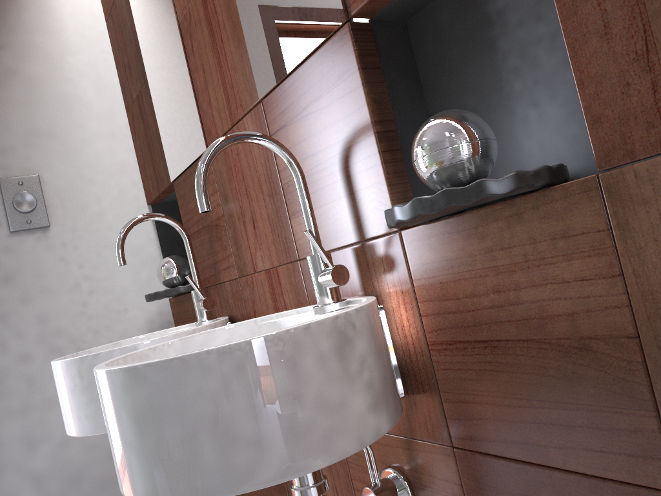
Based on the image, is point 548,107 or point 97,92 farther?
point 97,92

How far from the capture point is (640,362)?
556mm

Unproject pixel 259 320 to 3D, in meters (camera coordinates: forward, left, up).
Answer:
(1.04, 0.13, -0.13)

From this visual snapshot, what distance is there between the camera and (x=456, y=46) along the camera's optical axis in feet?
2.72

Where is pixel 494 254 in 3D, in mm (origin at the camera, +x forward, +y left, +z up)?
(686, -196, -8)

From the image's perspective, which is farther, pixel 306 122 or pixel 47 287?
pixel 47 287

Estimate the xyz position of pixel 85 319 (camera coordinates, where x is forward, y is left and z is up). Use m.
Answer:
(1.76, 0.75, -0.22)

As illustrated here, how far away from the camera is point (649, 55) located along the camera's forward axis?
19.6 inches

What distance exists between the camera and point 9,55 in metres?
1.77

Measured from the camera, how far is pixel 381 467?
3.23 ft

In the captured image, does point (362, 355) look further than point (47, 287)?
No

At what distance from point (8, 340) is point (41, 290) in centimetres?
17

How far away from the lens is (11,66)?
1.77m

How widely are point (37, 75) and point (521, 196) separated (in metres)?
1.69

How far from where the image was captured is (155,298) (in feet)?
5.48

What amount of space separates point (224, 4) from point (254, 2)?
14cm

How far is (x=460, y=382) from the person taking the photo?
30.6 inches

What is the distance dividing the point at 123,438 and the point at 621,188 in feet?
2.04

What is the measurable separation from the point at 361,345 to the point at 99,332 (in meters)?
1.30

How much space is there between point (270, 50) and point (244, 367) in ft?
2.05

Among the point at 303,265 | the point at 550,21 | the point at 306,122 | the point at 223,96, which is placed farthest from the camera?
the point at 223,96

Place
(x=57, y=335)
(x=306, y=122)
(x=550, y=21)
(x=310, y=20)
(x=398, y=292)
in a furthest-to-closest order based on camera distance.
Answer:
(x=57, y=335)
(x=306, y=122)
(x=310, y=20)
(x=398, y=292)
(x=550, y=21)

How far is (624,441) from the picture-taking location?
59 centimetres
